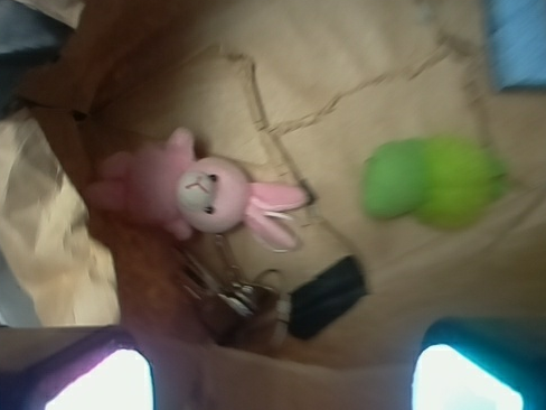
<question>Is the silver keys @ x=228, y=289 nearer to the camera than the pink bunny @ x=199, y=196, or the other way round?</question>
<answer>pink bunny</answer>
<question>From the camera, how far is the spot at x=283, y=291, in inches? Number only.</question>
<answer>8.2</answer>
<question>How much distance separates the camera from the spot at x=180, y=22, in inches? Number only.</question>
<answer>7.6</answer>
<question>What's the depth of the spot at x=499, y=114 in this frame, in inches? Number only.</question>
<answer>7.4</answer>
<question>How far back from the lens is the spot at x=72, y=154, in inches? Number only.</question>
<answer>6.8</answer>
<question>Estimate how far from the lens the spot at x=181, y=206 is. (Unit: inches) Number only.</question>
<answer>6.9</answer>
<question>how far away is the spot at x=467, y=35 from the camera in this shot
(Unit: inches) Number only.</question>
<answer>7.3</answer>
